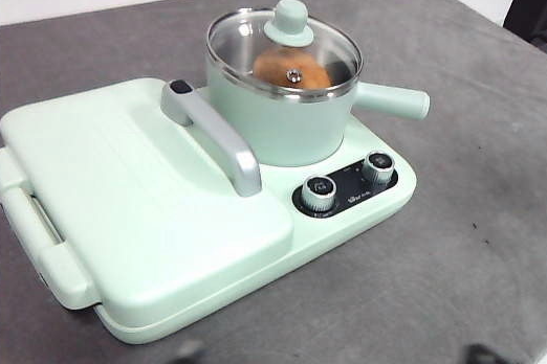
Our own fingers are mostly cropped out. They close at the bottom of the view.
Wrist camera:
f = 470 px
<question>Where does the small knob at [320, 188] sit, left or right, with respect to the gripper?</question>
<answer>Left.</answer>
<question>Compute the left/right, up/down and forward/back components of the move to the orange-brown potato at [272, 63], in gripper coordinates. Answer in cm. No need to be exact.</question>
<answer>6 centimetres left, then 8 centimetres up, then 39 centimetres forward.</answer>
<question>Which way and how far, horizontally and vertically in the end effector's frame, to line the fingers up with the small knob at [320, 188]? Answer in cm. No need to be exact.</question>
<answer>2 centimetres left, then 4 centimetres down.</answer>
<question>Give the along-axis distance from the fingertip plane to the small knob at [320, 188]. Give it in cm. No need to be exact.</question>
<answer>About 35 centimetres.</answer>
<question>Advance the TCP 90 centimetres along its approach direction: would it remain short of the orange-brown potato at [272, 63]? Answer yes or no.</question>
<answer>No.</answer>
